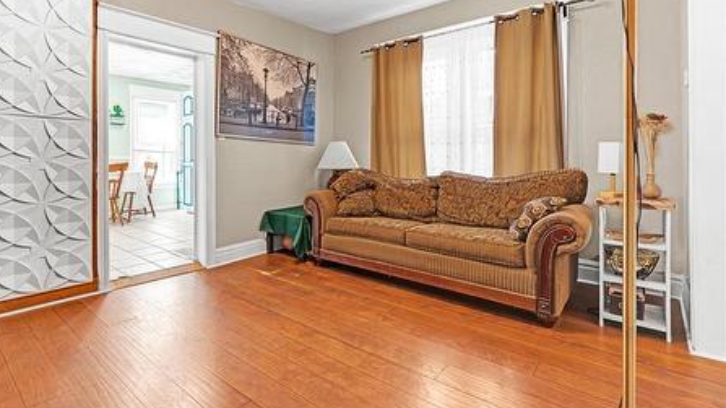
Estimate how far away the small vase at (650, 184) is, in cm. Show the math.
Edges: (651, 173), (651, 199)
True size ≈ 16.6 cm
Size in pixels = 199 - 173 = 26 px
Focal length ≈ 380 px
Distance from the camera = focal length · true size / size in pixels = 380 · 16.6 / 26 = 242.6 cm
